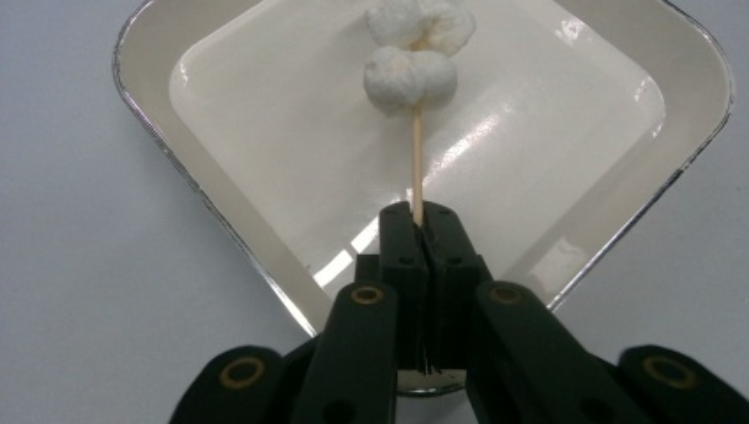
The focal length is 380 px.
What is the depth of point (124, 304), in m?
0.111
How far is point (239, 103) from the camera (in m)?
0.131
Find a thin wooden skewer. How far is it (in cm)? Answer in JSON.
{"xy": [417, 198], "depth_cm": 9.6}
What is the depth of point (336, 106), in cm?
13.0
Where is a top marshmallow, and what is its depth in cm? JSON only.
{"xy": [408, 23], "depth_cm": 10.1}
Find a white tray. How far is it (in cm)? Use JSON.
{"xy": [589, 108], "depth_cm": 13.1}
